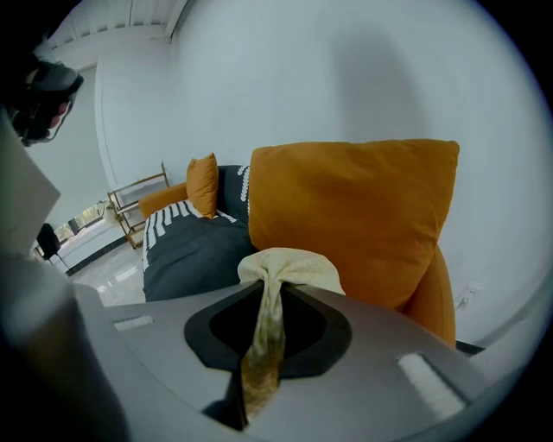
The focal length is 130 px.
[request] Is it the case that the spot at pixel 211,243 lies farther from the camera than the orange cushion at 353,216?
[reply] Yes
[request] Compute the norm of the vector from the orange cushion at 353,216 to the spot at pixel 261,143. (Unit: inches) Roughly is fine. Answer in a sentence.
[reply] The estimated distance from the spot at pixel 261,143 to the orange cushion at 353,216 is 19 inches.
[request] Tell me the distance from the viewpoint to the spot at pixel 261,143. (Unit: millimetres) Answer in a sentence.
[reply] The spot at pixel 261,143 has a depth from the camera of 520 millimetres.
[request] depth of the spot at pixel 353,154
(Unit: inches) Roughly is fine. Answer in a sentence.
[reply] Seen from the camera, the spot at pixel 353,154 lies at a depth of 8 inches.
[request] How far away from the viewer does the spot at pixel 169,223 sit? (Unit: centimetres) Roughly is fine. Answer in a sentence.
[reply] The camera sees the spot at pixel 169,223 at a depth of 72 centimetres.
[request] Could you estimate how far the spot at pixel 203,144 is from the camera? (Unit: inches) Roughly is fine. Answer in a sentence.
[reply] From where the picture was taken, the spot at pixel 203,144 is about 34 inches away.
